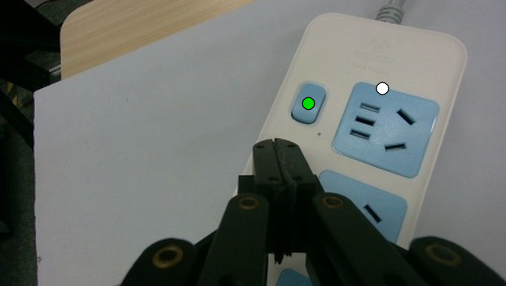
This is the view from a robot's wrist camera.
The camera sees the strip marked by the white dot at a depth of 110 mm.
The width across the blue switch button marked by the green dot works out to 11 mm.
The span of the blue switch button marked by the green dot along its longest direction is 19 mm.
